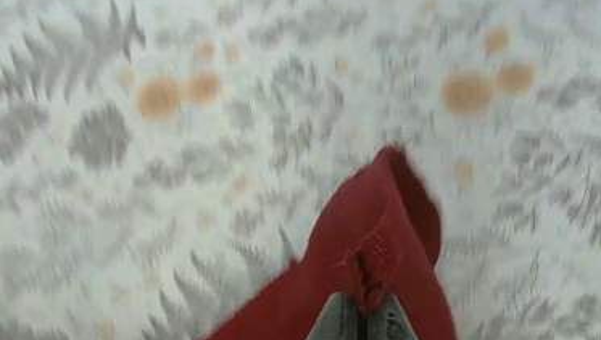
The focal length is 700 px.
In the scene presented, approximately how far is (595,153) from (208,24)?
351 millimetres

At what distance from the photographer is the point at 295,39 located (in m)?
0.61

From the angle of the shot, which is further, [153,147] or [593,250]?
[153,147]

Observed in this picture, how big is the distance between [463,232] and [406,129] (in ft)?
0.32

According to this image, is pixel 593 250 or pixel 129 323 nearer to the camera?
pixel 593 250

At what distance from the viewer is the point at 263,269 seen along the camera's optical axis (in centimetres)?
52.9

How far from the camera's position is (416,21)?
591 mm

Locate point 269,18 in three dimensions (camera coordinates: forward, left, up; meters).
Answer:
(0.630, 0.025, 0.132)

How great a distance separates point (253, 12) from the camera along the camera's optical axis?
25.10 inches

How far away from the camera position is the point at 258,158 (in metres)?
0.57

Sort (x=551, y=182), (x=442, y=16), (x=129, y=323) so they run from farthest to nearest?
(x=442, y=16) → (x=129, y=323) → (x=551, y=182)

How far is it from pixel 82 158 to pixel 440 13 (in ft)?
1.07

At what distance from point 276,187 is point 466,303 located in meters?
0.17

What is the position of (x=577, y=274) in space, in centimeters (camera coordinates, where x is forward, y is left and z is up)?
(46.7, -19.4, -7.3)

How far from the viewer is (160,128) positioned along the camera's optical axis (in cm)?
60.8

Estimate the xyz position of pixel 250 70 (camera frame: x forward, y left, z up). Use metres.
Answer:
(0.611, 0.041, 0.084)

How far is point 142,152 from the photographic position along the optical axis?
0.60m

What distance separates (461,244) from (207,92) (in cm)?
25.6

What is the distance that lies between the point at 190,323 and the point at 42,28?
338 mm

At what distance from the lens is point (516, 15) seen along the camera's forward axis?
22.42 inches

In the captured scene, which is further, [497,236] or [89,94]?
[89,94]

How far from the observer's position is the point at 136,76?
639mm

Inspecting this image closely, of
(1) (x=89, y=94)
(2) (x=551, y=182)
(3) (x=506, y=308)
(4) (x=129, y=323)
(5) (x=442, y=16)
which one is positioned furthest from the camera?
(1) (x=89, y=94)
